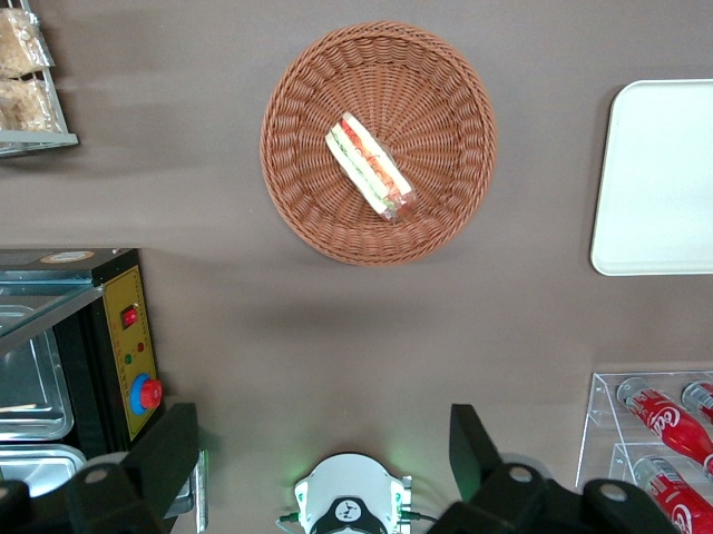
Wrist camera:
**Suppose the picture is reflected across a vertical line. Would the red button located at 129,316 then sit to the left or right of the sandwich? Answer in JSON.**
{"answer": "right"}

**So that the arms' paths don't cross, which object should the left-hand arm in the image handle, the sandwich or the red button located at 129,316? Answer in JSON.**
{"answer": "the red button"}

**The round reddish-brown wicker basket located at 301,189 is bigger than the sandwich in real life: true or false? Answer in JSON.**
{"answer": "true"}

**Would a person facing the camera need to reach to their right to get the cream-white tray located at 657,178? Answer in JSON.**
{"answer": "no"}

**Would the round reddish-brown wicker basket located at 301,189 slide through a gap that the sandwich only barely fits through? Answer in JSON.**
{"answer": "no"}

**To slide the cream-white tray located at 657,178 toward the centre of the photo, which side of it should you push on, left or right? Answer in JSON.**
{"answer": "right"}

